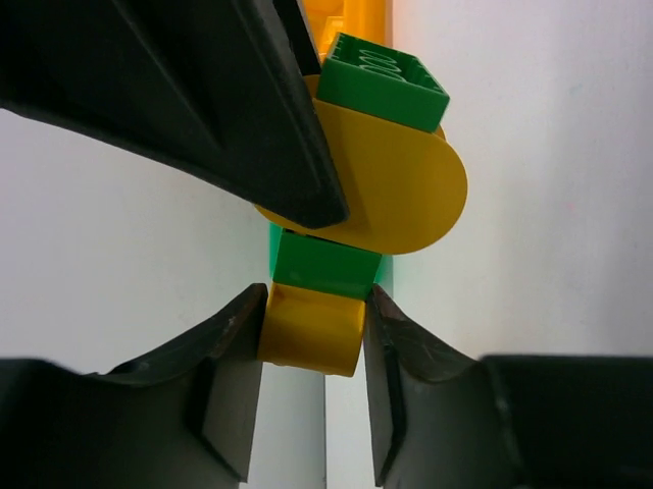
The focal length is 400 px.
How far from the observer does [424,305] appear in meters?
0.379

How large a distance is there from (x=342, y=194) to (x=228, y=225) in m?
0.517

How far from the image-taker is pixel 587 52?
232mm

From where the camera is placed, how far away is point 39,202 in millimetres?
497

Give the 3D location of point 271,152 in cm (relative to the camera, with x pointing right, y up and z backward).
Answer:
(-1.3, 2.2, -9.1)

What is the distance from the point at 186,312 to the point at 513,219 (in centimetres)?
46.8

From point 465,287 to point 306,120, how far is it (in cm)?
27.4

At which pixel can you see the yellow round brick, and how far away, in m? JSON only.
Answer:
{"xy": [398, 188], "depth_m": 0.108}

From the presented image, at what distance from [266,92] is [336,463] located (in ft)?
1.983

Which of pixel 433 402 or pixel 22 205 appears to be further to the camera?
pixel 22 205

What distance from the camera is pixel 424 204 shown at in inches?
4.33

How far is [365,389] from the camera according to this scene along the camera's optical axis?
0.489m

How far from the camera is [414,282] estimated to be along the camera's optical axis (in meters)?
0.392

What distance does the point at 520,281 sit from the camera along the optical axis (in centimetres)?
28.0

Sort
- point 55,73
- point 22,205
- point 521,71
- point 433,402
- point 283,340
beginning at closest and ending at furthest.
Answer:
1. point 433,402
2. point 55,73
3. point 283,340
4. point 521,71
5. point 22,205

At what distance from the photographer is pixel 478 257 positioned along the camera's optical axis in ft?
1.036

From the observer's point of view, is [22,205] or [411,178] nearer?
[411,178]

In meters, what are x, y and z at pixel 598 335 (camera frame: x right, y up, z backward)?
(0.159, -0.051, -0.233)

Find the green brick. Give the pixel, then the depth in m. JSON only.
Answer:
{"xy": [321, 265], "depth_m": 0.126}
